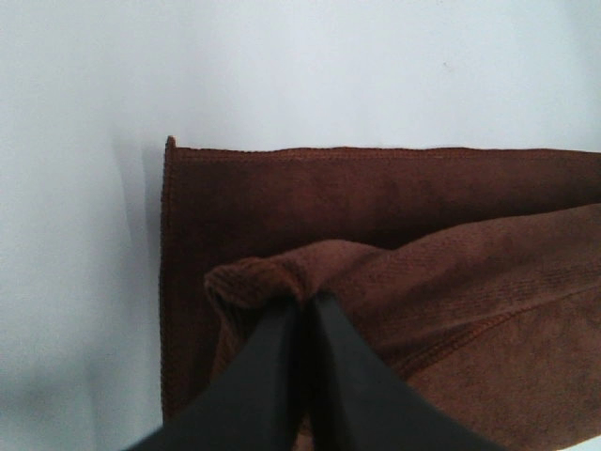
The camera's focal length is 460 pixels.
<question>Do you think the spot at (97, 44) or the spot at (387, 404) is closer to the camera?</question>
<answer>the spot at (387, 404)</answer>
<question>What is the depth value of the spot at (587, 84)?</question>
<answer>approx. 28.0 centimetres</answer>
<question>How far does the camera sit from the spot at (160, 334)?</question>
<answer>approx. 17.3 centimetres</answer>
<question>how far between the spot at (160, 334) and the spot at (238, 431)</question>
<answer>approx. 11.9 centimetres</answer>
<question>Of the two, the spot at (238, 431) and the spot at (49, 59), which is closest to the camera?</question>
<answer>the spot at (238, 431)</answer>
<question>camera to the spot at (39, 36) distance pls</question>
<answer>approx. 17.5 centimetres</answer>
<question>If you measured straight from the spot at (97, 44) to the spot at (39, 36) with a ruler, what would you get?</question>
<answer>approx. 2.0 centimetres</answer>
